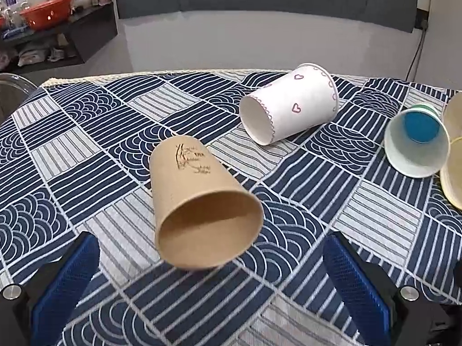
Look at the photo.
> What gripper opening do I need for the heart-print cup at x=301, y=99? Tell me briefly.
I'd put it at 5.7 cm.
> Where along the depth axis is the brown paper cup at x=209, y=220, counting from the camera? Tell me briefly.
Roughly 21.0 cm from the viewpoint.
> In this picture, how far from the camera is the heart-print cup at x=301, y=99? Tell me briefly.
25.6 cm, roughly.
